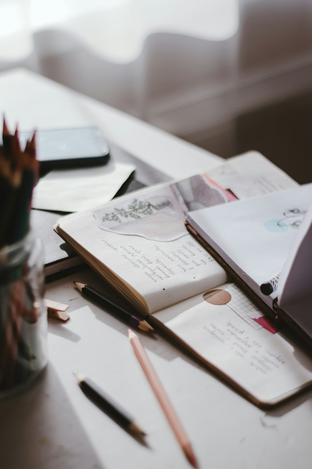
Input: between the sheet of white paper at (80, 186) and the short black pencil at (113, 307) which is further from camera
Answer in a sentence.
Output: As for the sheet of white paper at (80, 186) and the short black pencil at (113, 307), the farther away is the sheet of white paper.
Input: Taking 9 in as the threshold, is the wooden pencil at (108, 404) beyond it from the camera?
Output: yep
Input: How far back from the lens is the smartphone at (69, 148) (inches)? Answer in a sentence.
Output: In camera coordinates, the smartphone at (69, 148) has a depth of 32.8 in.
